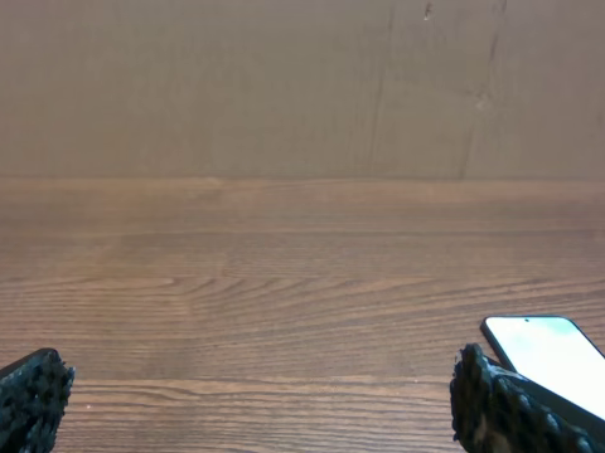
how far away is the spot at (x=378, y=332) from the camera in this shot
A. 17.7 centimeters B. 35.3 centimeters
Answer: B
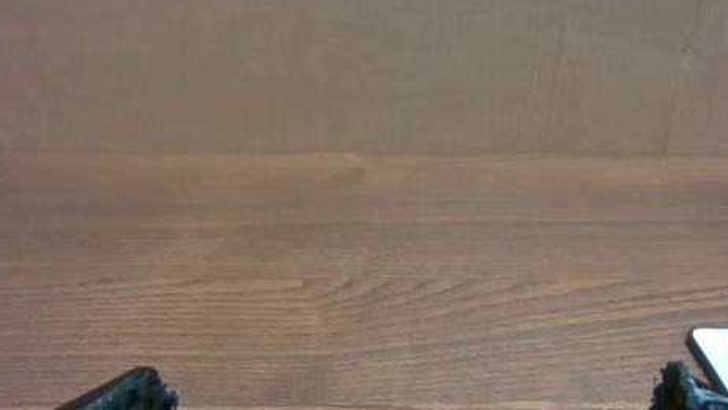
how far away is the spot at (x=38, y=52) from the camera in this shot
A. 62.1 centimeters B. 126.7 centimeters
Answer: A
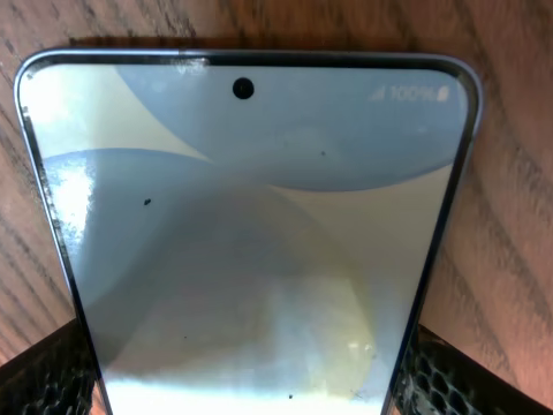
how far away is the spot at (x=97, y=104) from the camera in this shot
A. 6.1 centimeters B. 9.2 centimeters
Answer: A
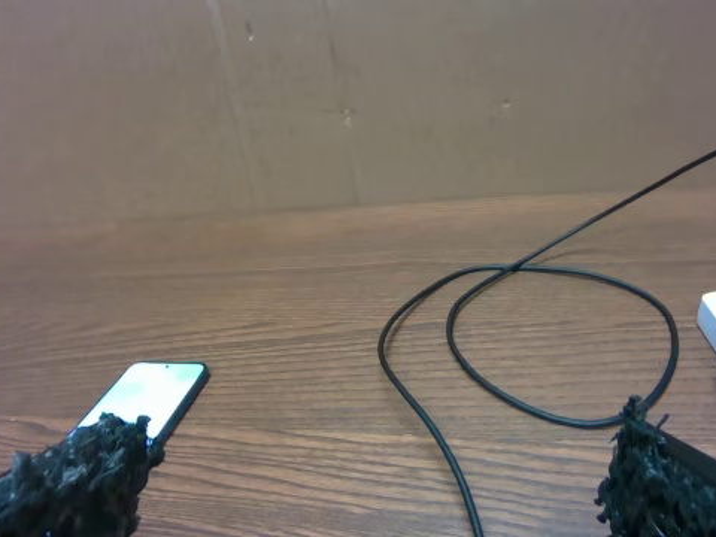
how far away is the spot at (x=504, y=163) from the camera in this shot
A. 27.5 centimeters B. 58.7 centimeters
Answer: B
